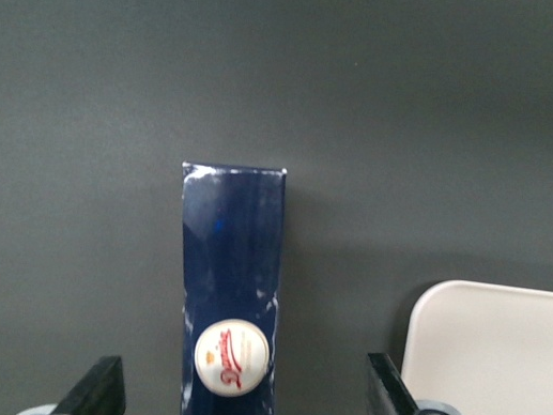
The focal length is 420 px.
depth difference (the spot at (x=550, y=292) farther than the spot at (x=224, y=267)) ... 12.3 cm
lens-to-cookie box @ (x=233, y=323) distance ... 17.6 cm
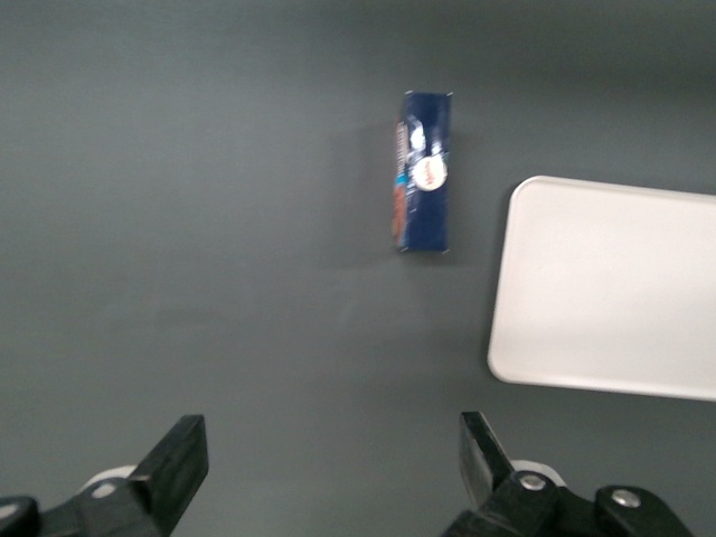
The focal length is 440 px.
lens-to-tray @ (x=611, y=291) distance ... 55.8 cm
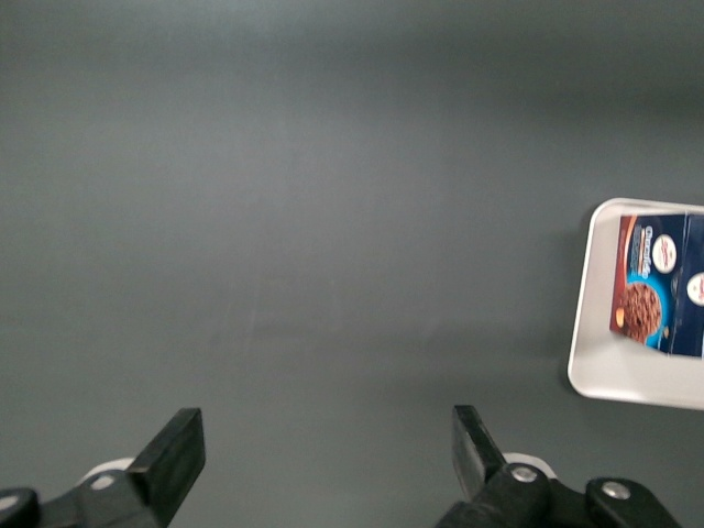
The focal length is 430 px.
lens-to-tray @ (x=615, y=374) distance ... 53.3 cm
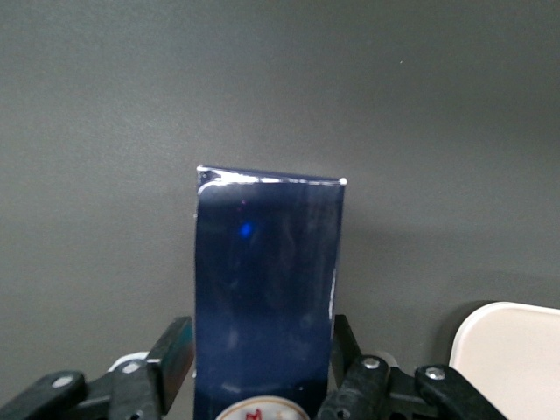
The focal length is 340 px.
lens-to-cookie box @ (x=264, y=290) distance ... 10.4 cm
